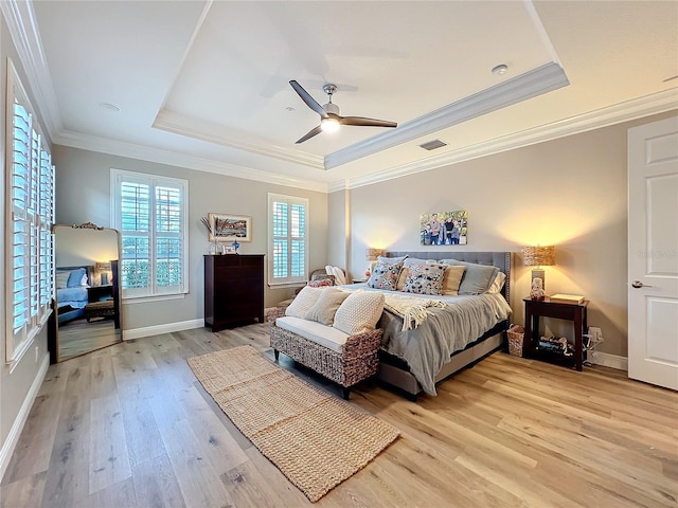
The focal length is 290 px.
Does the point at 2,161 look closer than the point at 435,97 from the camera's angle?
Yes

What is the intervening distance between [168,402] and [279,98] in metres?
3.09

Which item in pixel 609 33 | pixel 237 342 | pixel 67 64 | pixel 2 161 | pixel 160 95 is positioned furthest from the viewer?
pixel 237 342

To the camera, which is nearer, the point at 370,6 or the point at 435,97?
the point at 370,6

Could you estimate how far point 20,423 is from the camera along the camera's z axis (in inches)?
78.7

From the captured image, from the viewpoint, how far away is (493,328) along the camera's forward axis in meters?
3.42

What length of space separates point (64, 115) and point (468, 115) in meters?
4.46

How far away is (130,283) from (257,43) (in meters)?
3.57

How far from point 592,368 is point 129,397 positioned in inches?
177

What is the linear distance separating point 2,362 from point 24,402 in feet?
2.46

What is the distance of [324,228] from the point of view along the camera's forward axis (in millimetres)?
6410

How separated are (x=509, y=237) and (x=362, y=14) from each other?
123 inches

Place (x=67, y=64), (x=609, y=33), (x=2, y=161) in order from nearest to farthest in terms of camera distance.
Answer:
1. (x=2, y=161)
2. (x=609, y=33)
3. (x=67, y=64)

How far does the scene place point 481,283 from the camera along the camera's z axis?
11.7 feet

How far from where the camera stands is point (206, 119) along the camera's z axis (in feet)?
12.0

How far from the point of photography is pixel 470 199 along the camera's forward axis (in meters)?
4.20

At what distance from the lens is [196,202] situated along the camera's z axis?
4672 millimetres

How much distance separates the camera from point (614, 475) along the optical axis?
5.35 ft

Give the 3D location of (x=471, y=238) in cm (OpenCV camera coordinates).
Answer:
(191, -22, 420)

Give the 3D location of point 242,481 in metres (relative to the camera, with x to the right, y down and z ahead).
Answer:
(-0.53, 1.25, 1.61)

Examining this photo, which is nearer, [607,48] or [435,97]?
[607,48]

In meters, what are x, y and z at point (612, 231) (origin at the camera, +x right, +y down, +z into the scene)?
(2.88, -0.24, 3.07)

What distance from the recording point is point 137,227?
163 inches
